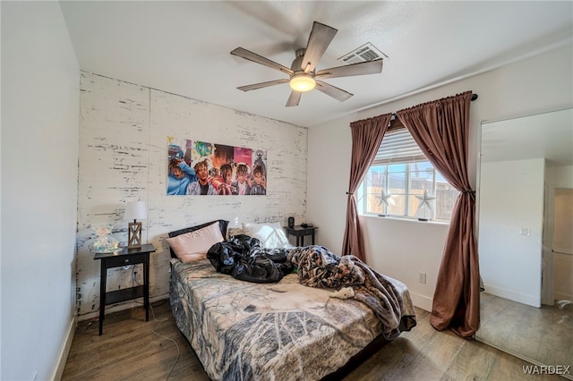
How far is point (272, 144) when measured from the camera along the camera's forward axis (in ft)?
12.6

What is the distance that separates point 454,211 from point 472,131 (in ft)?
2.87

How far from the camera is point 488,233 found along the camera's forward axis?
7.30 ft

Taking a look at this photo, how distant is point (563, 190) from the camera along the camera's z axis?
1.87 metres

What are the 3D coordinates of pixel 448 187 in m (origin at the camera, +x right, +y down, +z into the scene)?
(1.91, -0.04, 2.61)

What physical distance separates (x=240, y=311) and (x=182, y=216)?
185 centimetres

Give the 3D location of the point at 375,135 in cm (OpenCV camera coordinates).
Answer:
(126, -78, 312)

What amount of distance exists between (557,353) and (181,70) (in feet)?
14.0

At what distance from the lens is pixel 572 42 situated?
5.91 feet

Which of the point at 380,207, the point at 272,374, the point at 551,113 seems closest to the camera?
the point at 272,374

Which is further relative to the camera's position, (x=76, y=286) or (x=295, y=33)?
(x=76, y=286)

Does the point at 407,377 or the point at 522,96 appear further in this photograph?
the point at 522,96

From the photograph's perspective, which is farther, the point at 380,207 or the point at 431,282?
the point at 380,207

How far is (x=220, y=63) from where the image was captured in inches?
85.2

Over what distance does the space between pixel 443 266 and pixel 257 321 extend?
212 cm

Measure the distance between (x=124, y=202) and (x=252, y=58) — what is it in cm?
220

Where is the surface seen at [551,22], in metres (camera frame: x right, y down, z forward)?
(1.94, -1.23, 1.62)

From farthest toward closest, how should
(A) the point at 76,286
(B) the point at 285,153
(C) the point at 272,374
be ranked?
(B) the point at 285,153 > (A) the point at 76,286 > (C) the point at 272,374

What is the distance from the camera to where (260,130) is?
12.1 ft

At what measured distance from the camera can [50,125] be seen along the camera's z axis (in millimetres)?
1402

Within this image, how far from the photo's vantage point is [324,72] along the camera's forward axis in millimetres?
1791

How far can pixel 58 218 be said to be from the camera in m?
1.64

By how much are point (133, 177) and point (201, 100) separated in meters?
1.35
